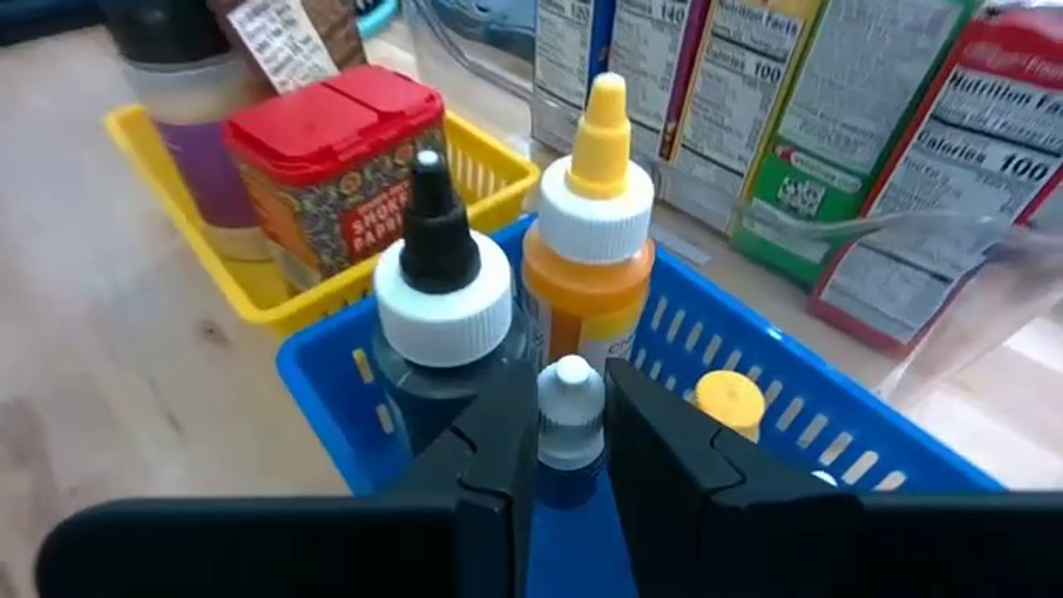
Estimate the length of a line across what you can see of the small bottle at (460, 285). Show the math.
Physical size ≈ 2.7 cm
Endpoints: (379, 318), (508, 266)
Apparent size = √((508 - 379)² + (318 - 266)²) = 139 px
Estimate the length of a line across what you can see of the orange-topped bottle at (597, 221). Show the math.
Physical size ≈ 2.6 cm
Endpoints: (538, 218), (647, 224)
Apparent size = √((647 - 538)² + (224 - 218)²) = 109 px
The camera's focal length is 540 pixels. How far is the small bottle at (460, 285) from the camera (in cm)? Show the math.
Distance from the camera = focal length · physical size / apparent size = 540 · 2.7 / 139 = 10.5 cm
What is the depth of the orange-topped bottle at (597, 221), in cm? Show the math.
Distance from the camera = focal length · physical size / apparent size = 540 · 2.6 / 109 = 12.9 cm
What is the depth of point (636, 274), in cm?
13.0
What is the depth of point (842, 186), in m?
0.200
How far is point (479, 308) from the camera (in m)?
0.099
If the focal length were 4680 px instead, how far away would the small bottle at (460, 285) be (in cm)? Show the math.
Distance from the camera = focal length · physical size / apparent size = 4680 · 2.7 / 139 = 90.9 cm
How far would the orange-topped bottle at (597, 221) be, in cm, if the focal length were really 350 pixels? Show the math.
Distance from the camera = focal length · physical size / apparent size = 350 · 2.6 / 109 = 8.3 cm
